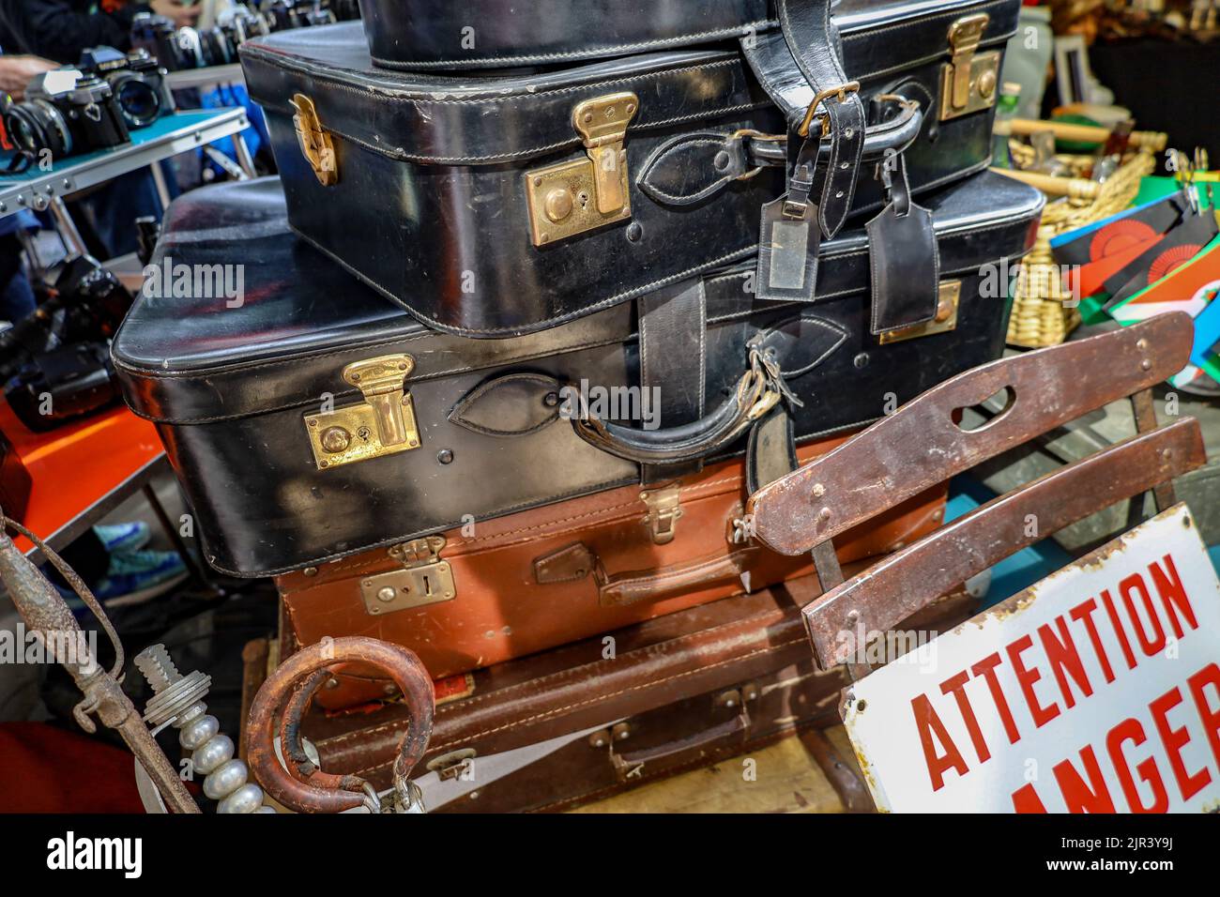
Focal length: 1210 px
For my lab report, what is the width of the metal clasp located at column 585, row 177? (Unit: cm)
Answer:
around 6.7 cm
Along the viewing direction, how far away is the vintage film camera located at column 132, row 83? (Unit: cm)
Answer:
around 127.7 cm
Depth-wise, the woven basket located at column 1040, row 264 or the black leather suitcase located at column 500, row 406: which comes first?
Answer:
the black leather suitcase
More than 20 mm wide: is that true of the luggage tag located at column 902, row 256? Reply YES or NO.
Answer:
YES
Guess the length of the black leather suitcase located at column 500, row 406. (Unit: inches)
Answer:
around 24.5 in
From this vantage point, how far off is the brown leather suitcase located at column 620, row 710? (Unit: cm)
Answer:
around 93.5 cm
